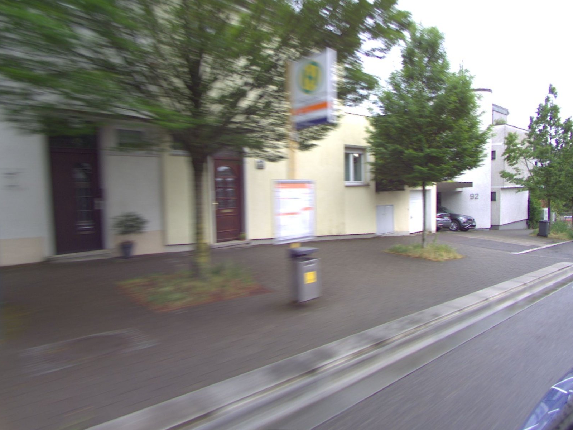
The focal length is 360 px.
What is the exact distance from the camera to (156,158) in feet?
28.8

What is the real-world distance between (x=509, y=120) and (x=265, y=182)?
2628 cm

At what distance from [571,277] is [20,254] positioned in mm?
12276

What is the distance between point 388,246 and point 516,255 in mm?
3914

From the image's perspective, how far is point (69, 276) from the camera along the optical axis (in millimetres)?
6341

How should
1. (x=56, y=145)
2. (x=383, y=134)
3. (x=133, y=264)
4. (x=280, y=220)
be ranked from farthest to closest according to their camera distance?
(x=383, y=134) > (x=56, y=145) > (x=133, y=264) > (x=280, y=220)

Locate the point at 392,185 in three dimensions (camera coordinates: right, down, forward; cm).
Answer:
(421, -111, 1423)

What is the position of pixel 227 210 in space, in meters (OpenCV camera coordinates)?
(-1.71, -0.14, 10.26)

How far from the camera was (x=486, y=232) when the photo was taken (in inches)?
793

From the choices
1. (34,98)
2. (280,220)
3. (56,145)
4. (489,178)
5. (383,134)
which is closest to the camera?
(34,98)

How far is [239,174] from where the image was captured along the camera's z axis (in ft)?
34.4

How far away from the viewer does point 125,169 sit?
8.29 meters

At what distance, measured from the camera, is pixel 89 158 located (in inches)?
307

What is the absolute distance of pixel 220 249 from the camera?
9.62 metres

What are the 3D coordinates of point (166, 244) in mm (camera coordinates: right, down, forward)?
(-3067, 721, 9017)

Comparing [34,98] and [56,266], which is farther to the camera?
[56,266]

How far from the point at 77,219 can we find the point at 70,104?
4488mm

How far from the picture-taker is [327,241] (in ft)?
41.0

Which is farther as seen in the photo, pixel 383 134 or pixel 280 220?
pixel 383 134

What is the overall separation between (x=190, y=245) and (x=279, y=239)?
16.5ft

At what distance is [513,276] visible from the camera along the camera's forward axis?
7.53m

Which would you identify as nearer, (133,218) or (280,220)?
(280,220)

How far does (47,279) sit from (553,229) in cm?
2480
